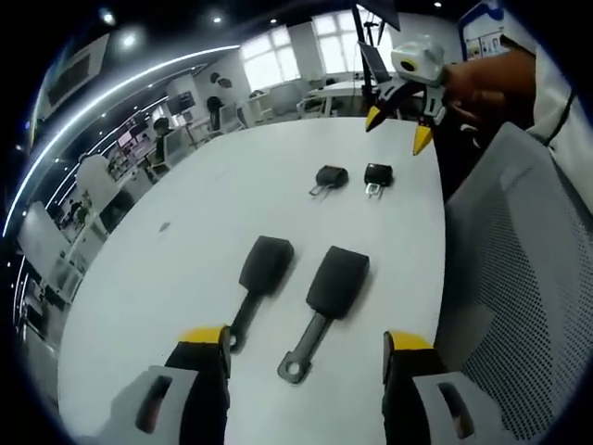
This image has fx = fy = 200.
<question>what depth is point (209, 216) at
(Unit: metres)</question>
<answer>Somewhere near 0.394 metres.</answer>
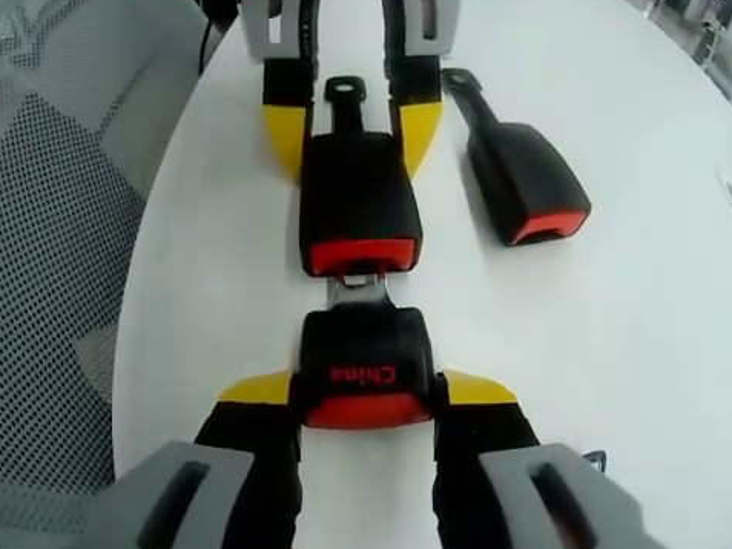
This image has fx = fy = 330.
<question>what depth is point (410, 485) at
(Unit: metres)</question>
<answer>Somewhere near 0.117 metres.</answer>
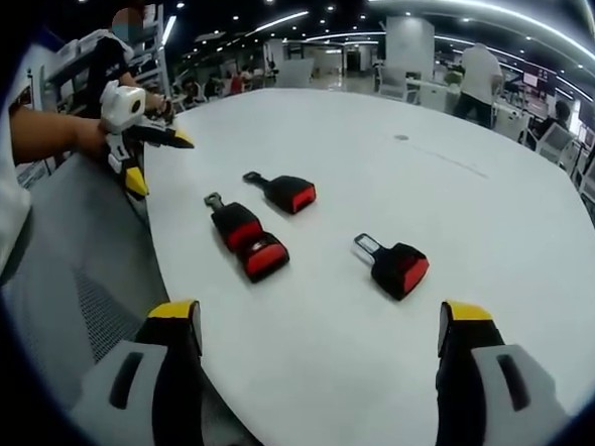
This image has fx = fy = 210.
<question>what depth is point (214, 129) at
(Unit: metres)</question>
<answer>Somewhere near 0.744 metres.</answer>
